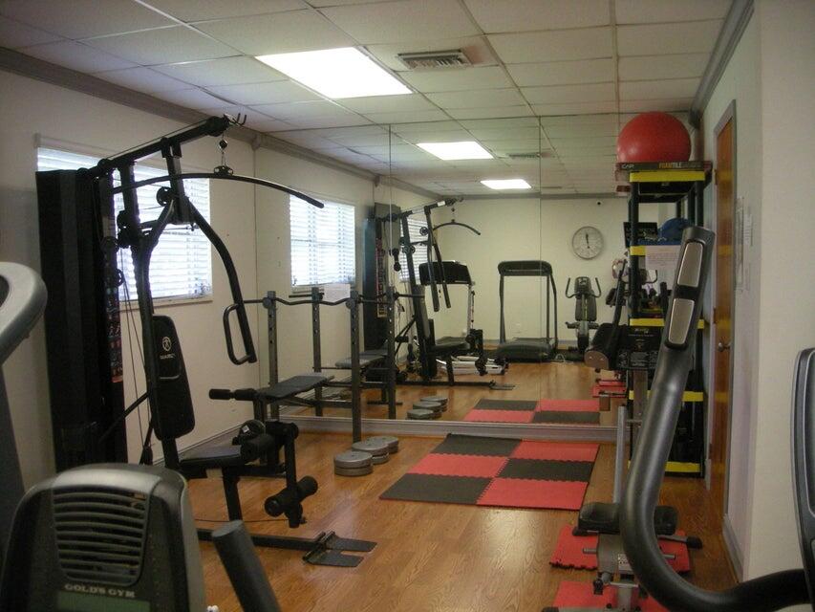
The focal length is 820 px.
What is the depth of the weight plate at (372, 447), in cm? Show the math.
Endpoints: (351, 445), (389, 449)
Physical size ≈ 26.2 cm
Apparent size = √((389 − 351)² + (449 − 445)²) = 38 px
Depth = focal length × physical size / apparent size = 820 × 26.2 / 38 = 565.4 cm
